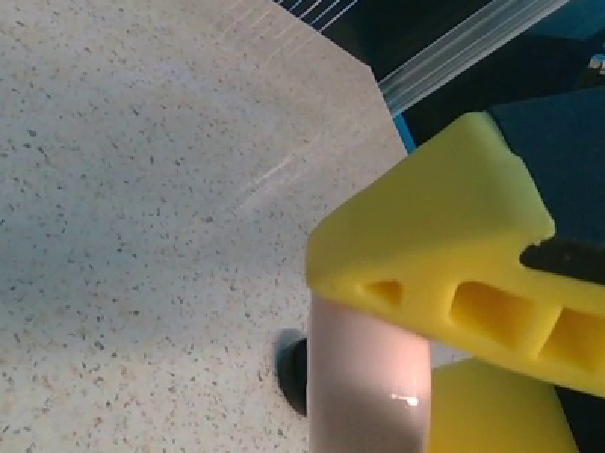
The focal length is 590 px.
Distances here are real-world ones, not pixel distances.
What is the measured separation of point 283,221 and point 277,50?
0.696 ft

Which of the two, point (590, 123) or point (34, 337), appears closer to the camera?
point (590, 123)

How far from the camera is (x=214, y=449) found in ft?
0.870

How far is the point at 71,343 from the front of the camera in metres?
0.236

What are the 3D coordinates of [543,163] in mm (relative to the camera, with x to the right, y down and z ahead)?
(35, -9, 87)

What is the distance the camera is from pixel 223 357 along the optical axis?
300 mm

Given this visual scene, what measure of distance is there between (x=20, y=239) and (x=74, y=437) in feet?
0.277

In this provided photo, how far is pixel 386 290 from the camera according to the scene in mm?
90

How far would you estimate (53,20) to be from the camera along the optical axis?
32.9 cm

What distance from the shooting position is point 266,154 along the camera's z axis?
444 mm

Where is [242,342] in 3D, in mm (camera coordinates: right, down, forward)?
(-33, 63, 317)

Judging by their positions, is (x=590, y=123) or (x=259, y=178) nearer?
(x=590, y=123)

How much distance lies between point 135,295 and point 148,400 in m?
0.051

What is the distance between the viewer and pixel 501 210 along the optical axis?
0.078 m

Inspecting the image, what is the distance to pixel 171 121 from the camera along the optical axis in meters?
0.368

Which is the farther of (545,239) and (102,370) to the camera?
(102,370)

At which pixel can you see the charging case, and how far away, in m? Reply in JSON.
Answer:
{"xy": [369, 412], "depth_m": 0.094}

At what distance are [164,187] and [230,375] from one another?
111 millimetres
